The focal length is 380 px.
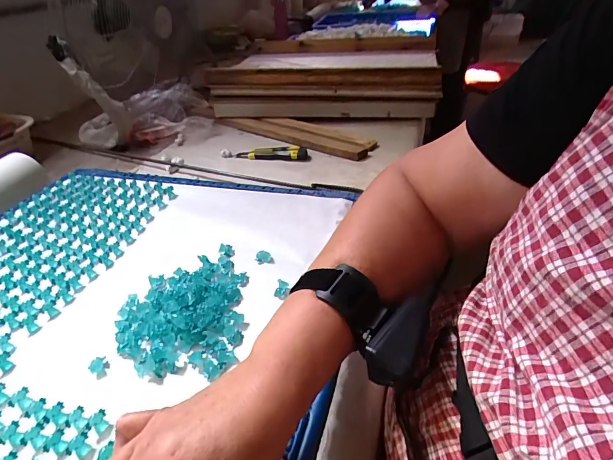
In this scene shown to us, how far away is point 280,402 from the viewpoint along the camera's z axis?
240 millimetres

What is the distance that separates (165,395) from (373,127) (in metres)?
0.772

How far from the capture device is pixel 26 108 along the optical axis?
1236 mm

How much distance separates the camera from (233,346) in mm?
389

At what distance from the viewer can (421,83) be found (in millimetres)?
907

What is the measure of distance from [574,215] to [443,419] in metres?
0.169

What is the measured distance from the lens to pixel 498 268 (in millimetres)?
231

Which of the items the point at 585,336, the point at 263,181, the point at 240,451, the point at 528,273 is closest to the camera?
the point at 585,336

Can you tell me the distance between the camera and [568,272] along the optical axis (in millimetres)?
173

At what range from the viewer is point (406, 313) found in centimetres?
28.4

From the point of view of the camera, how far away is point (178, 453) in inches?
8.36

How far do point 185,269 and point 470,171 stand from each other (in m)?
0.371

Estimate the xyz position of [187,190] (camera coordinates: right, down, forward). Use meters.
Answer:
(-0.206, -0.068, 0.652)

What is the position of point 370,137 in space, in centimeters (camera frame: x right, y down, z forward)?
(15.2, -22.0, 89.4)

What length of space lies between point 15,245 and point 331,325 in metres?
0.541

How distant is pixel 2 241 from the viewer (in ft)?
1.865

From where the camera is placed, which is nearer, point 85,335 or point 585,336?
point 585,336

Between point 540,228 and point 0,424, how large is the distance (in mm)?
455

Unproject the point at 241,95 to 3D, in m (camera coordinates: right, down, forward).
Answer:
(-0.176, -0.365, 1.025)

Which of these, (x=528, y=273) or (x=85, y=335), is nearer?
(x=528, y=273)

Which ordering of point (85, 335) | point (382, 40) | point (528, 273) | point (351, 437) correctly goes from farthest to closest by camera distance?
point (382, 40) → point (85, 335) → point (351, 437) → point (528, 273)

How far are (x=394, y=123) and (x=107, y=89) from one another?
73.1cm

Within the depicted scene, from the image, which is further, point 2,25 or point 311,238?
point 2,25
